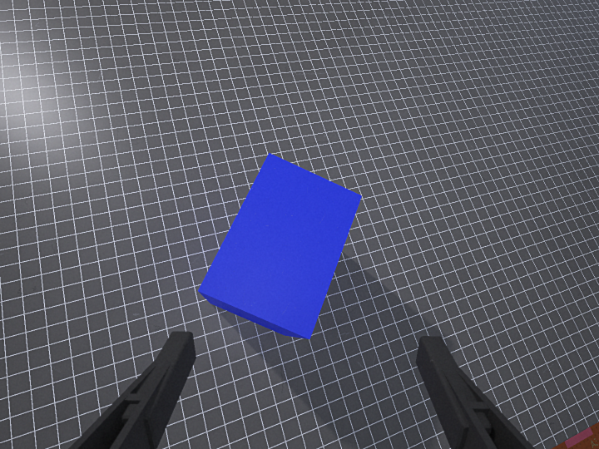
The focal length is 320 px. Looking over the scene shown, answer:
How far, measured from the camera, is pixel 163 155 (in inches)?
10.69

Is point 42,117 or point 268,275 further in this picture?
point 42,117

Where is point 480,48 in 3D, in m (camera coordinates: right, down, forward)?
(0.220, -0.214, 0.390)

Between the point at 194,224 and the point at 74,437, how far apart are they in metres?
0.157

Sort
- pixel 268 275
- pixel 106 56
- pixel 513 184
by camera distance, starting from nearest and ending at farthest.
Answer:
pixel 268 275, pixel 106 56, pixel 513 184

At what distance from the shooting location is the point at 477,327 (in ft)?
0.914

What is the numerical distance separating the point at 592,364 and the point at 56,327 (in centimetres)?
44.0

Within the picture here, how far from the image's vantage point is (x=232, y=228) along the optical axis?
0.172 m

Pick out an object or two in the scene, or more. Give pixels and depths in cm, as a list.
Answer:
- block [282,249]: 17.3 cm

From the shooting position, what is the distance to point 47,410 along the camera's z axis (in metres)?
0.205

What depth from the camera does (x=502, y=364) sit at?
0.273 m

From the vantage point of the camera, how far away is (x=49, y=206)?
0.795ft

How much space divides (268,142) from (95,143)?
143 mm

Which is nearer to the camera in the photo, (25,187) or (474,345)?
(25,187)

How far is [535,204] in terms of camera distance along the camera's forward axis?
0.332 m

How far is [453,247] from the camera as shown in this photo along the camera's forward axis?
0.298 meters

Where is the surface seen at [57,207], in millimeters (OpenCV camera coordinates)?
(-183, -13, 243)

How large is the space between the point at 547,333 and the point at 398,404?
15.9cm
